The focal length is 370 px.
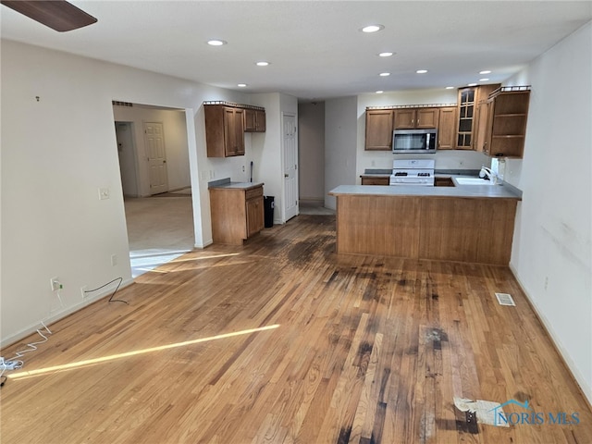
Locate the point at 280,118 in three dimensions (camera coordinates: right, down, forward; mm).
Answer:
(-285, -1929, 6832)

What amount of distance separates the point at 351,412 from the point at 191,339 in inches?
58.9

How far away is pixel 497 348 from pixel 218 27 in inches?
126

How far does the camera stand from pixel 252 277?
14.7 feet

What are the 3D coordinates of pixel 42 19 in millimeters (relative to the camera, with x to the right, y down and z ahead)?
(-1217, -969, 1751)

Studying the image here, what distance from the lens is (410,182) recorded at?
22.9 ft

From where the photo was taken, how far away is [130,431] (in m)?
2.08

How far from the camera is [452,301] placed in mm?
3727

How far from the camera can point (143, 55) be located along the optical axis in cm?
348

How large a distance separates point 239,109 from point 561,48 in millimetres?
4222

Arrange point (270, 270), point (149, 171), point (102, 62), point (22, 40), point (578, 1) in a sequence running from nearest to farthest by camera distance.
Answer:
point (578, 1) → point (22, 40) → point (102, 62) → point (270, 270) → point (149, 171)

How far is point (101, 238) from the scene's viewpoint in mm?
3828

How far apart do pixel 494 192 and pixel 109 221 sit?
182 inches

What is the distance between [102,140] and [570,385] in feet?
14.7

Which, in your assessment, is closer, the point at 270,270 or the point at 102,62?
the point at 102,62

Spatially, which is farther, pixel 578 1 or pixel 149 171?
pixel 149 171

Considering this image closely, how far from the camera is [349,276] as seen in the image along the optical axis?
14.7 ft

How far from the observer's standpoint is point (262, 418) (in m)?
2.16

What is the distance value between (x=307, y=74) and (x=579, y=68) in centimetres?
282

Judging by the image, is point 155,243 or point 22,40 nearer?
point 22,40

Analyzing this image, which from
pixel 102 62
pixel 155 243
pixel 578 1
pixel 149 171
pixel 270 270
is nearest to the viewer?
pixel 578 1

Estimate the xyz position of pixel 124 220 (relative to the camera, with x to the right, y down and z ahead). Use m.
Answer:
(-1.94, -0.02, 4.14)

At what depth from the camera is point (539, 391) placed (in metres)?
2.36
